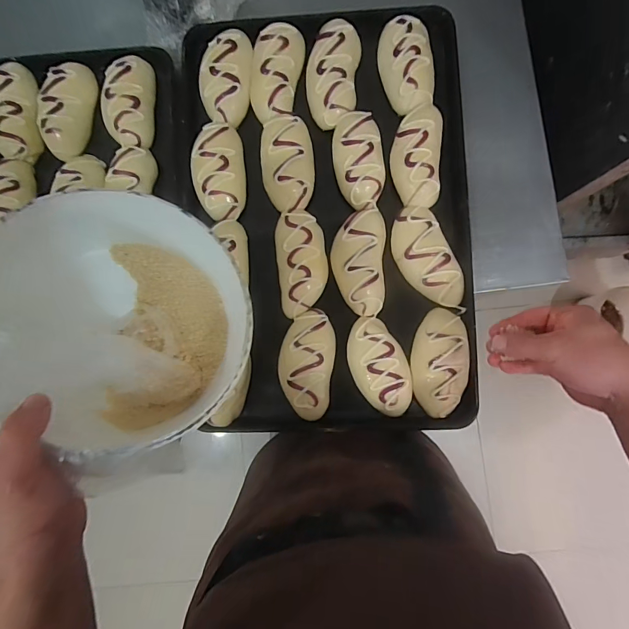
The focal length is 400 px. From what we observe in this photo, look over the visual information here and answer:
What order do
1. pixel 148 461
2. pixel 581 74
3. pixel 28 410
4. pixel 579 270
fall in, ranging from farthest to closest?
pixel 579 270 → pixel 581 74 → pixel 148 461 → pixel 28 410

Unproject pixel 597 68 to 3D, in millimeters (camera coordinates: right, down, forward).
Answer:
(416, -361, 581)

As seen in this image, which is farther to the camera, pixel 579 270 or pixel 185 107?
pixel 579 270

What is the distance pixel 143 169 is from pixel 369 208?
0.331 m

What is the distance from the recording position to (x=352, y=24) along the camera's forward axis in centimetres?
57.4

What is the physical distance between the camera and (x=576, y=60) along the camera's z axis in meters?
0.640

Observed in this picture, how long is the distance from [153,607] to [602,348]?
46.9cm

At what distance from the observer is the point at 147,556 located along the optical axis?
0.366 metres

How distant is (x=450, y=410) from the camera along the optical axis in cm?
52.8

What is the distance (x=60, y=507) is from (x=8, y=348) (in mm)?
113

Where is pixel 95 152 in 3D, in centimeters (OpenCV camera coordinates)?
(-33.5, -24.7, 60.4)

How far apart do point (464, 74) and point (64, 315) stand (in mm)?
635

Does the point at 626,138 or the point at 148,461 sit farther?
the point at 626,138

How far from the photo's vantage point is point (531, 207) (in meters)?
0.573

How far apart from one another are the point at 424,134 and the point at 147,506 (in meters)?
0.553

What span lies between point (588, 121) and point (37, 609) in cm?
84.4

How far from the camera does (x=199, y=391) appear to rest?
1.264ft

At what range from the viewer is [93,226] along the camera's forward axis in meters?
0.368

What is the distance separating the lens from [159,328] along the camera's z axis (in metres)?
0.372

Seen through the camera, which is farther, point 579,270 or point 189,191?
point 579,270

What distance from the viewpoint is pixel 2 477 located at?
242 millimetres

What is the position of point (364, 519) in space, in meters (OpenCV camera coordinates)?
(0.047, 0.193, 0.373)

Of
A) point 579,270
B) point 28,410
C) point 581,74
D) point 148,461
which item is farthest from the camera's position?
point 579,270
